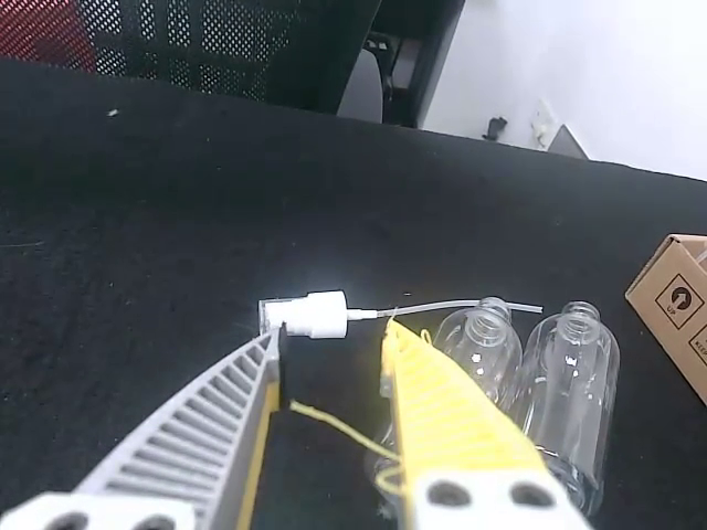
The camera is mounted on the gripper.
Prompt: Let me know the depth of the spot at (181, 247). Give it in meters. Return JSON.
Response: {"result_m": 0.281}

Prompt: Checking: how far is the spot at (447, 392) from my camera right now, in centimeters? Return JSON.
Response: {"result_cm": 10.7}

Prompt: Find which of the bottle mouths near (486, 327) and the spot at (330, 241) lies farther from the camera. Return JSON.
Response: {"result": "spot at (330, 241)"}

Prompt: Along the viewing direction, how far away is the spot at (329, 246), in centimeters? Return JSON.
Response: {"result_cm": 30.8}

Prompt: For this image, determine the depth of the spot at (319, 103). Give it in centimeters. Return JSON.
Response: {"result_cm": 50.5}

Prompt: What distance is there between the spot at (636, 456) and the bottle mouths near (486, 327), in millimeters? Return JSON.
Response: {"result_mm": 102}

